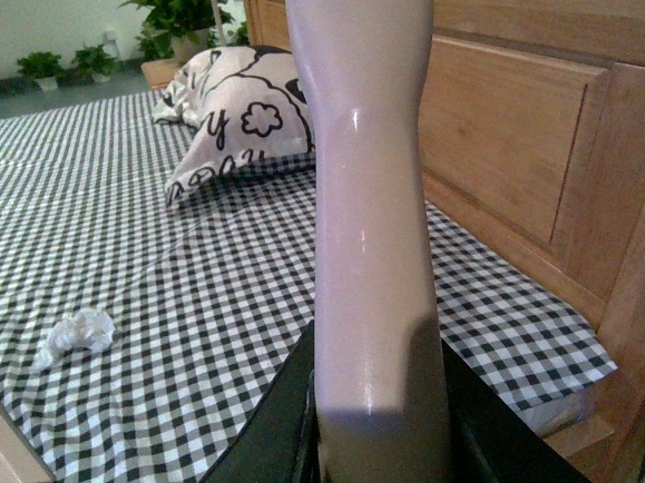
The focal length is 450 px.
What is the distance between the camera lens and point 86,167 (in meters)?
0.967

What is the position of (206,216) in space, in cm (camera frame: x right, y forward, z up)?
(-18.7, 72.0, 4.1)

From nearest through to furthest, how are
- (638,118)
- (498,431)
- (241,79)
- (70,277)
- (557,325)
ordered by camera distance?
(498,431) → (638,118) → (557,325) → (70,277) → (241,79)

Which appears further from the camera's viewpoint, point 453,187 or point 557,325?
point 453,187

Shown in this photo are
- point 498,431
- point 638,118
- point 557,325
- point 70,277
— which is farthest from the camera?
point 70,277

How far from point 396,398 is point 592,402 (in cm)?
46.2

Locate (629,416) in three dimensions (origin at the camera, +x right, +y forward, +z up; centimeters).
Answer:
(30.6, 43.3, -17.5)

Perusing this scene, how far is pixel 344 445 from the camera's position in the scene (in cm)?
7.1

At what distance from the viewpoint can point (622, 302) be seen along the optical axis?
41.2 centimetres

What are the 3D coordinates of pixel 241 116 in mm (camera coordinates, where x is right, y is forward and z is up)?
(-137, 748, 212)

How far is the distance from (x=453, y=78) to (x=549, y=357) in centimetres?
36.4

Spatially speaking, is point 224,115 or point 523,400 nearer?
point 523,400

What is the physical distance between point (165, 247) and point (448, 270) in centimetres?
40.2

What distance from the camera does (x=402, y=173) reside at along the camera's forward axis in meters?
0.090

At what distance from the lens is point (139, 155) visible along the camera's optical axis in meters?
0.992

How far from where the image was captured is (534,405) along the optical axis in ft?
1.280

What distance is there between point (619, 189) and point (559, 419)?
222 mm

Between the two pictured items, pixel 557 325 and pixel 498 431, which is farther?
pixel 557 325

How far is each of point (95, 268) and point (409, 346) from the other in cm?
64.7

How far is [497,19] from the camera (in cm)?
48.6

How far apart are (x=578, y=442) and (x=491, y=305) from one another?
154mm

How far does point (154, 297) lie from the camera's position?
0.554m

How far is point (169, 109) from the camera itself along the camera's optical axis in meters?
1.153
